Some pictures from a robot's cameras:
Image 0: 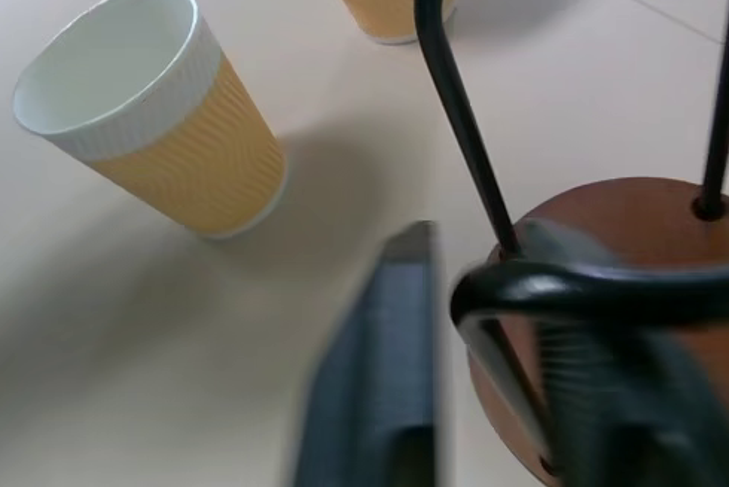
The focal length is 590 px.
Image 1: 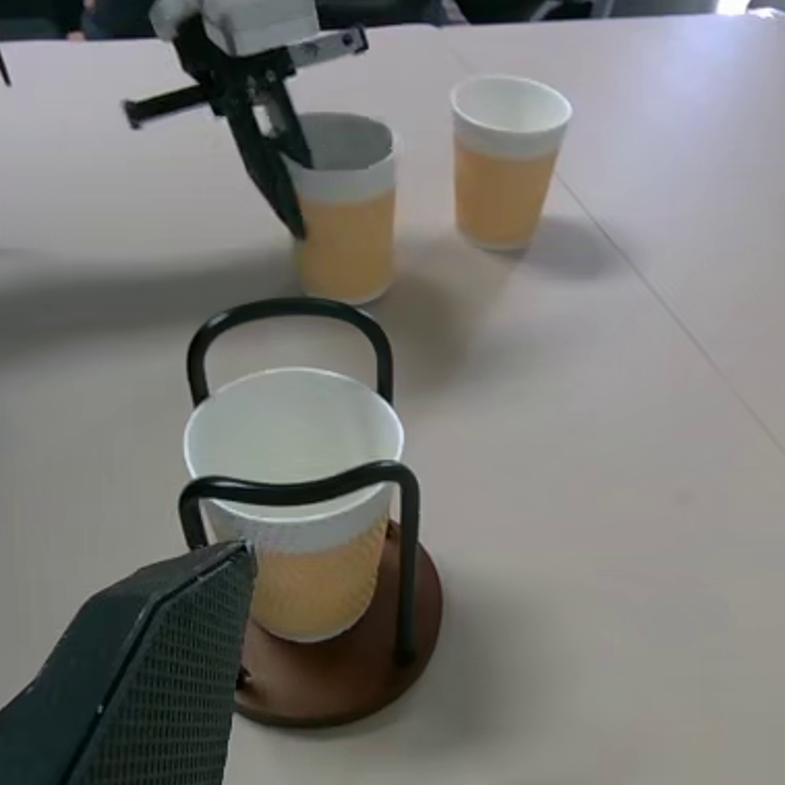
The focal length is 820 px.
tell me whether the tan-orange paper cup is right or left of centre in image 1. right
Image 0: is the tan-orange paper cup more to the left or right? left
